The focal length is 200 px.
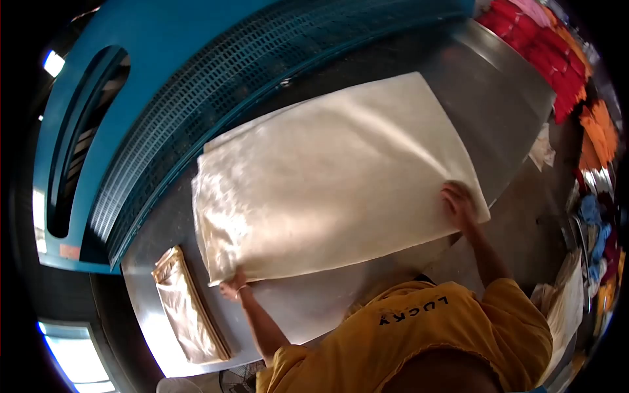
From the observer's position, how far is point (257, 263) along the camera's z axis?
551 millimetres

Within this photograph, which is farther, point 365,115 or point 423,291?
point 365,115

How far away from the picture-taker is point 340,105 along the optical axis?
1.998 ft

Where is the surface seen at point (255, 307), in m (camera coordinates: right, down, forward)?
(-0.169, 0.270, 0.438)

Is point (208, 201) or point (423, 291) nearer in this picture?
point (423, 291)

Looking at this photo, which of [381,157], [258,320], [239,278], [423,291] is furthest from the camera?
[381,157]

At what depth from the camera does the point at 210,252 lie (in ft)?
2.011

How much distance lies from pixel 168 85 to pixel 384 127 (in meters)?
0.863

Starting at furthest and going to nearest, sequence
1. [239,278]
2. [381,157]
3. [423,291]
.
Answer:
[381,157] > [239,278] > [423,291]

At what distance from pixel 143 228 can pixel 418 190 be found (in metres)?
1.277

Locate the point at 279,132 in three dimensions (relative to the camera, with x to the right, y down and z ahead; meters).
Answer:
(-0.141, -0.221, 0.621)

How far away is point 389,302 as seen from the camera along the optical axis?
291 mm

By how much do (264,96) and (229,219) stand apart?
516 mm

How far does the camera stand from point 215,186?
25.19 inches

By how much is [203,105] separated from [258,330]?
2.770ft

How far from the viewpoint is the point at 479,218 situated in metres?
0.416

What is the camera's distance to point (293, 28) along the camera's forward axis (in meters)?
0.623

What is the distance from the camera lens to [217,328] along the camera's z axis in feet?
1.894

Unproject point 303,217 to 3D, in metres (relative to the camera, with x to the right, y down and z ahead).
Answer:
(-0.051, 0.046, 0.540)

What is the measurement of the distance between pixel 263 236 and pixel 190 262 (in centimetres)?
39.2

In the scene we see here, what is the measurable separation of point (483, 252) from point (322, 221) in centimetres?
42.7

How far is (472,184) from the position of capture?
45.8 cm
